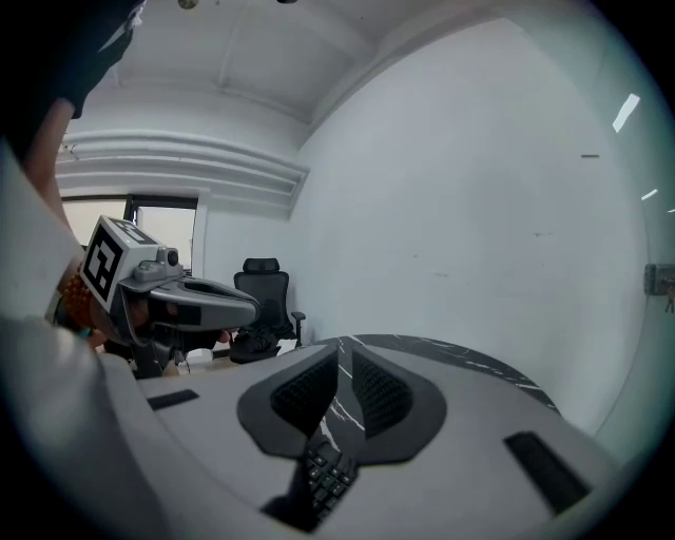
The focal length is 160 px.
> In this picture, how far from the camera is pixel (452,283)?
558mm
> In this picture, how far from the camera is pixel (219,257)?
1445mm
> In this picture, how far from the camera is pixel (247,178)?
1577mm
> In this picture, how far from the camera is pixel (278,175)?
1605mm
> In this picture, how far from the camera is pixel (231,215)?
1528mm
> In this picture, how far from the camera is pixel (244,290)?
1358mm
